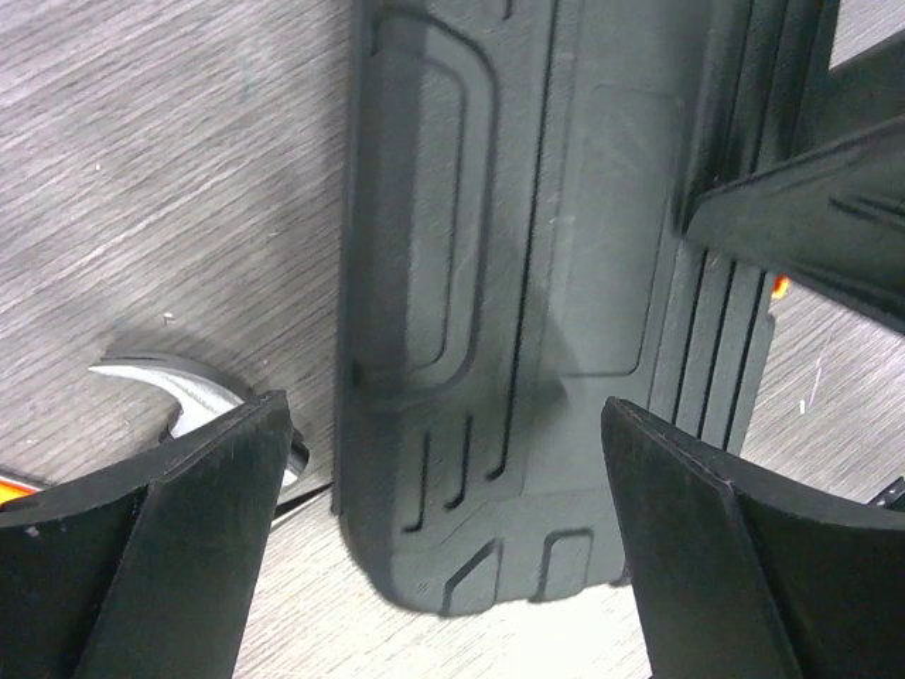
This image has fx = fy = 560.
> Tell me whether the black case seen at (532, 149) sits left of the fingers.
no
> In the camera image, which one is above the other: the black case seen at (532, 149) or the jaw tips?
the black case seen at (532, 149)
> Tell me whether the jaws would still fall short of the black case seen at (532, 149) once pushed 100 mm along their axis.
no
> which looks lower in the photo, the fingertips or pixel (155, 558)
pixel (155, 558)
